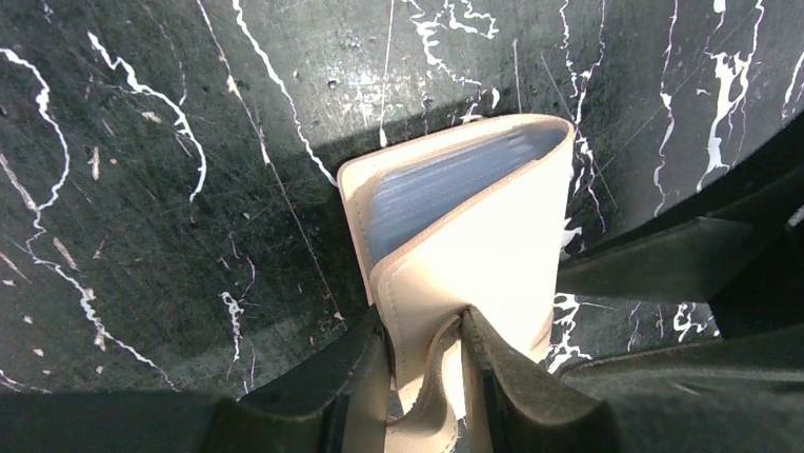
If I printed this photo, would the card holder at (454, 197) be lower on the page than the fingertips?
No.

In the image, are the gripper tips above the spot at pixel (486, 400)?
Yes.

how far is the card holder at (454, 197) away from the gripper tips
I estimate 0.042 m.

